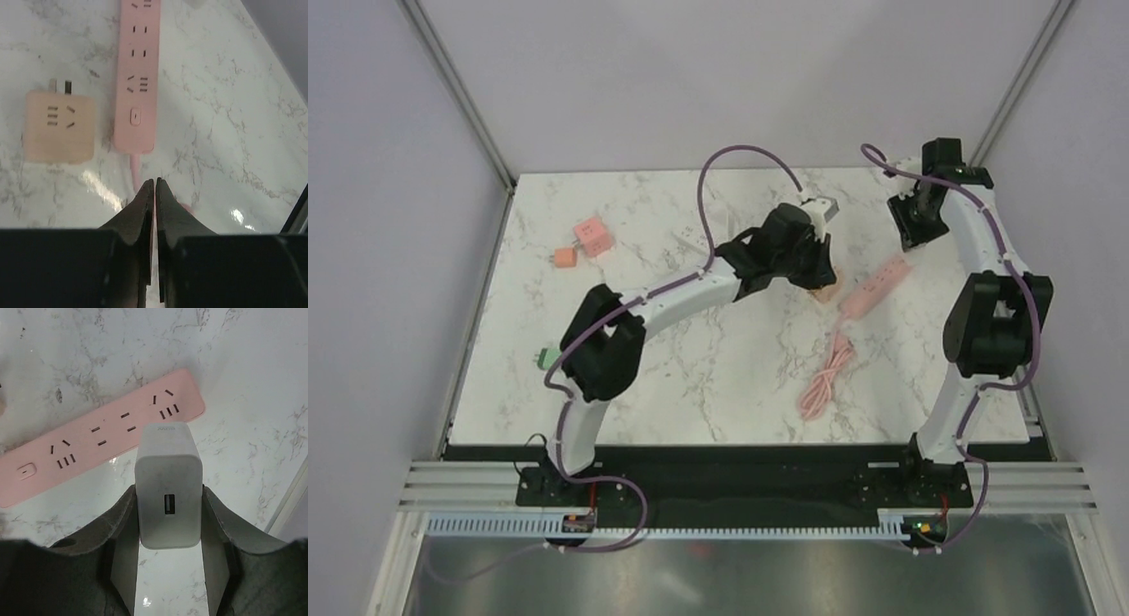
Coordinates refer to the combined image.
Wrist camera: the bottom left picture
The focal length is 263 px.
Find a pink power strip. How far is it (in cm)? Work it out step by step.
Location: (95, 448)
Endpoints: (65, 425), (87, 470)
Size in the image = √((87 − 65)² + (470 − 425)²) = 50 px
True size ≈ 4.4 cm
Depth = focal length × true size ÷ size in the image = 263 × 4.4 ÷ 50 = 23.1 cm
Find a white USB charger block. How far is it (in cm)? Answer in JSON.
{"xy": [168, 462], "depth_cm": 12.1}
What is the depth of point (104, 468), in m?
0.273
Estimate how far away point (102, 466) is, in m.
0.271
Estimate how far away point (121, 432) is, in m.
0.230
